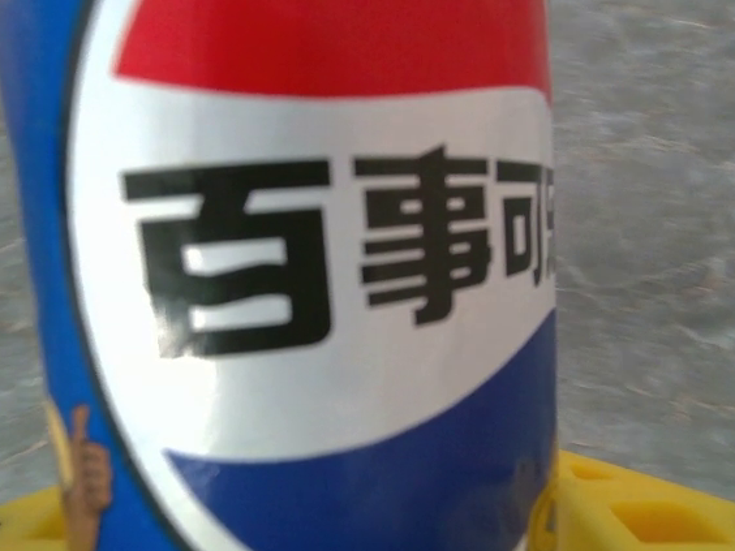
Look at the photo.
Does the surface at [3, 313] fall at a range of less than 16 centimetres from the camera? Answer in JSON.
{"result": false}
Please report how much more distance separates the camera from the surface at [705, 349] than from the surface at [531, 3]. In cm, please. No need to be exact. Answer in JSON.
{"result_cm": 13}
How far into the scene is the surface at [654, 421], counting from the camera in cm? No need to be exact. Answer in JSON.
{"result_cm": 19}
